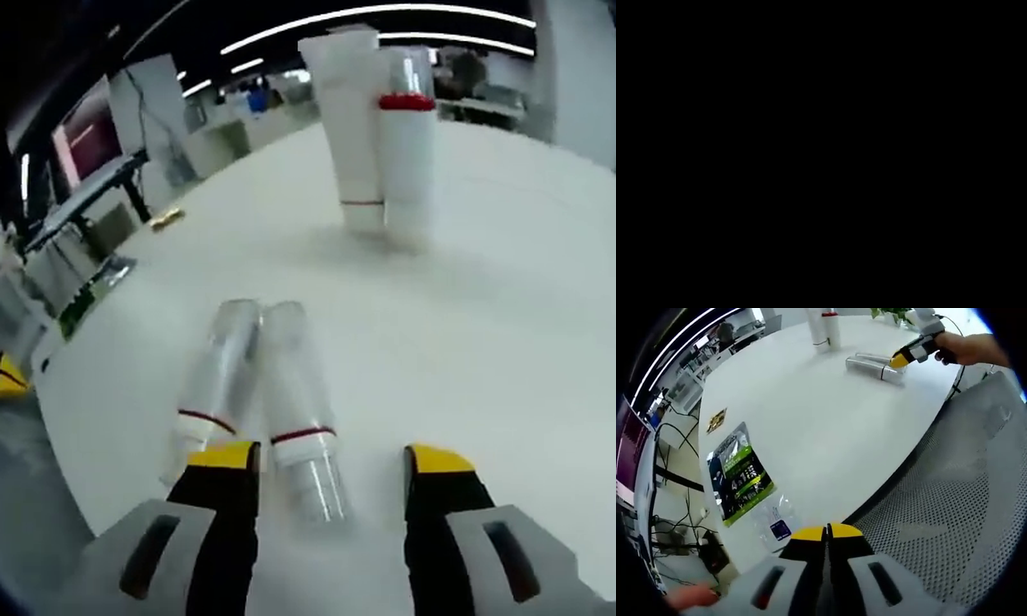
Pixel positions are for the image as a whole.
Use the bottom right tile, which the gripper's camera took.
Determine the additional camera distance of the spot at column 844, row 365 over the green packet at column 739, row 475.
Roughly 2.9 in
Can you measure the spot at column 861, row 464 to the green packet at column 739, row 475?
Roughly 7.2 in
Distance to the spot at column 852, row 372 exceeds distance to the spot at column 820, row 494 by how much?
Roughly 3.2 in
Which is closer to where the photo was taken from, the spot at column 861, row 464 or the spot at column 737, row 383?
The spot at column 861, row 464
